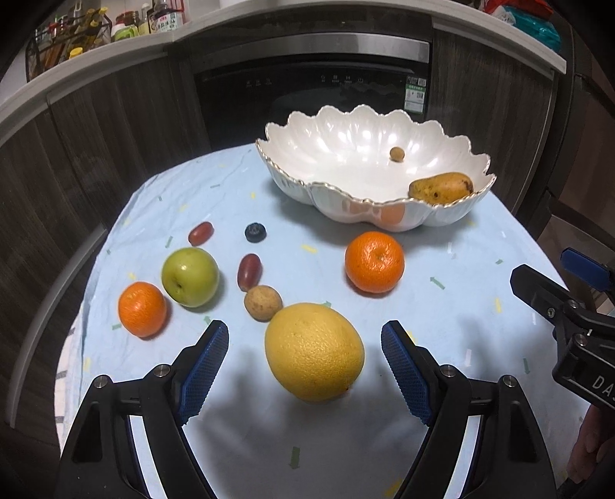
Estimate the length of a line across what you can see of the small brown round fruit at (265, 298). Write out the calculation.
Physical size ≈ 2.6 cm
Edges: (249, 314), (275, 290)
Size in pixels = √((275 − 249)² + (314 − 290)²) = 35 px
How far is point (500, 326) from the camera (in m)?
0.144
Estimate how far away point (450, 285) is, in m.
0.178
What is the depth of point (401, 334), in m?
0.097
